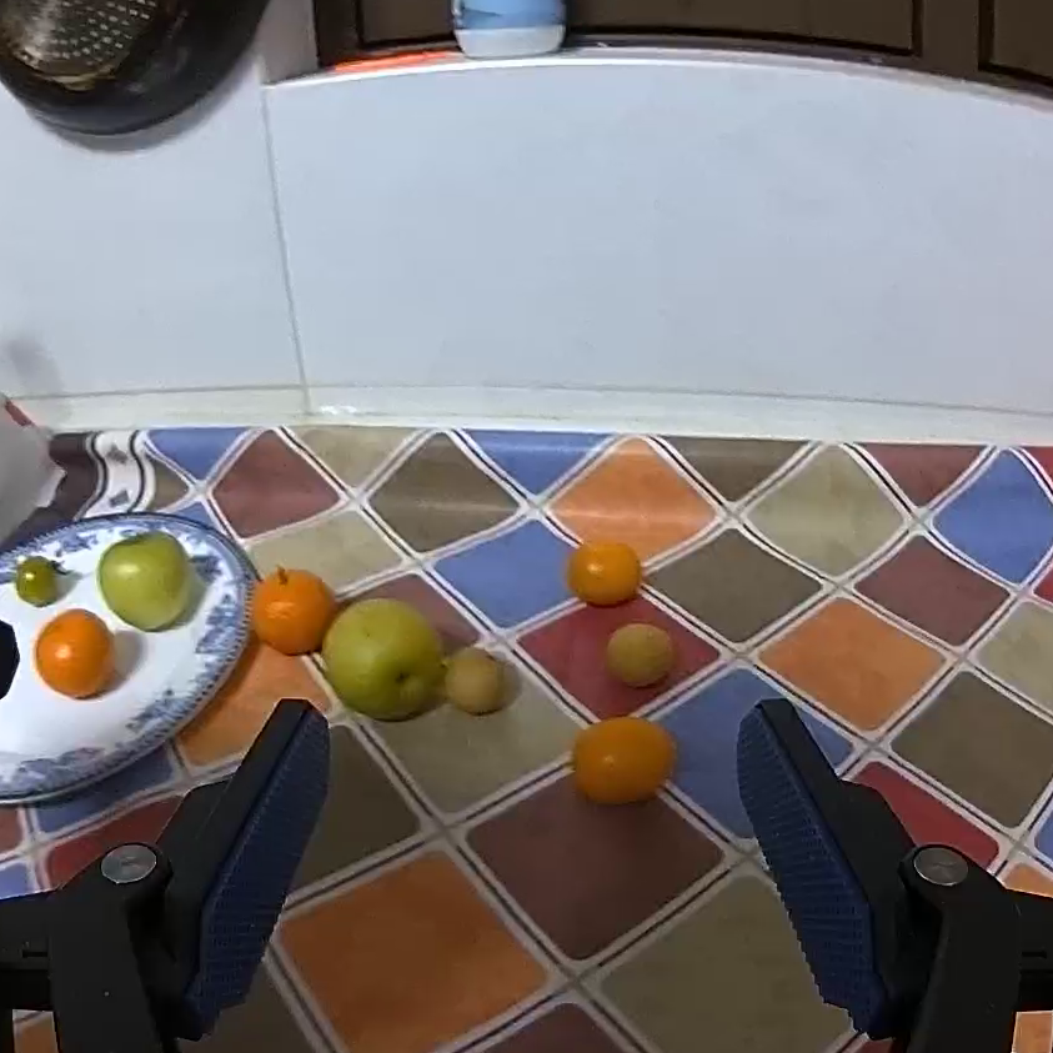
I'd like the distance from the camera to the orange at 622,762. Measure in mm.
263 millimetres.
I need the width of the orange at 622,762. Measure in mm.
37 millimetres.
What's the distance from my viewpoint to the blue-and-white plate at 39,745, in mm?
286 millimetres.
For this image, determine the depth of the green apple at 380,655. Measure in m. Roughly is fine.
0.29 metres.
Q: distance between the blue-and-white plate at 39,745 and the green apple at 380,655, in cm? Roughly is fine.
17 centimetres.
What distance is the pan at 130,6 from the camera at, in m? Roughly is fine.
0.30 metres.
